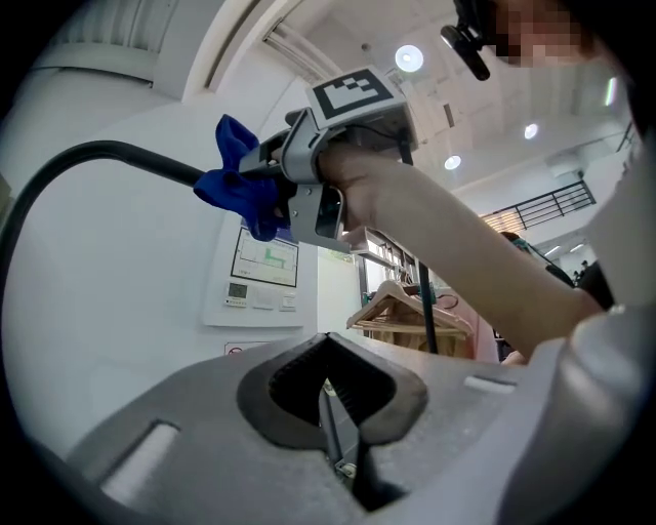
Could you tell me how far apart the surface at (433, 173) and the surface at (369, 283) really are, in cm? roughly 445.7 centimeters
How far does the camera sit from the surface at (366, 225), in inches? roughly 5.4 inches
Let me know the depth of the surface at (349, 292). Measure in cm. roughly 151.4 centimeters
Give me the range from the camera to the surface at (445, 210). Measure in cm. roughly 9.7 centimeters
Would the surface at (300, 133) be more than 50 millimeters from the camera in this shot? yes
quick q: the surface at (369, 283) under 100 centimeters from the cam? no
